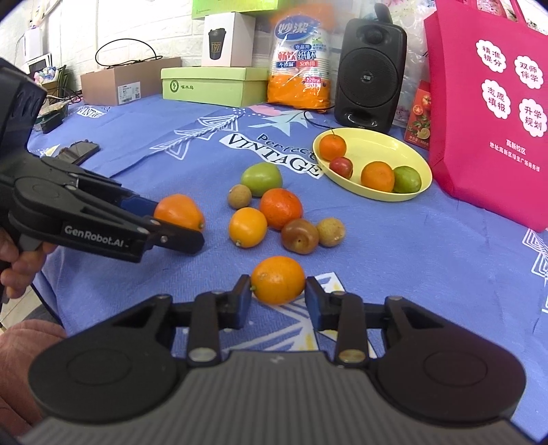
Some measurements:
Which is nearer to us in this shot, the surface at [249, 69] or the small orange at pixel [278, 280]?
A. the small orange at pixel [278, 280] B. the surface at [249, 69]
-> A
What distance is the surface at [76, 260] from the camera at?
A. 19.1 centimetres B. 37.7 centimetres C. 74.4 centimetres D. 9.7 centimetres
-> A
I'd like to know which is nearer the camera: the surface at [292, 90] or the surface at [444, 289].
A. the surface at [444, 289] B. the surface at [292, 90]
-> A
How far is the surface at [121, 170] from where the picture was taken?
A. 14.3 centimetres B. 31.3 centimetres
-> B
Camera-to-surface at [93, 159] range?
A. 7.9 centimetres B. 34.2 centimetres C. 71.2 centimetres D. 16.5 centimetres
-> B
